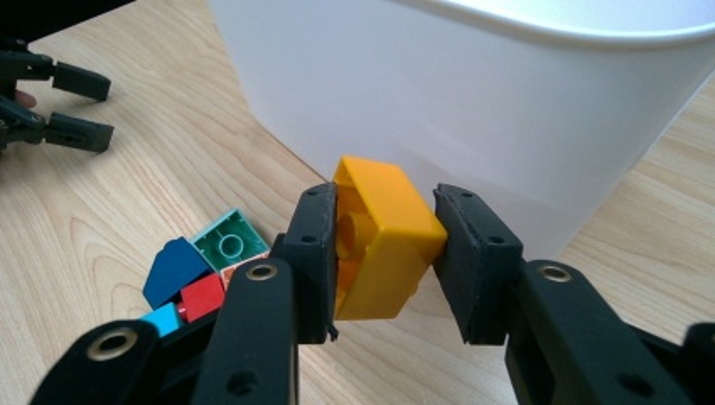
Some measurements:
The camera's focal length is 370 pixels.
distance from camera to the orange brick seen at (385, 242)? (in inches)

3.5 in or so.

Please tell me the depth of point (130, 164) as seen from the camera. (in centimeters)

It's 28.6 cm away.

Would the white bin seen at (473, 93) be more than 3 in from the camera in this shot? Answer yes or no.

Yes.

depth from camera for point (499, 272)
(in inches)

Approximately 3.0 in.

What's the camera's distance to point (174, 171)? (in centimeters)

Its depth is about 27.7 cm.

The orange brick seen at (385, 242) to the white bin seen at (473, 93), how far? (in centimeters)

5.2 cm or so.

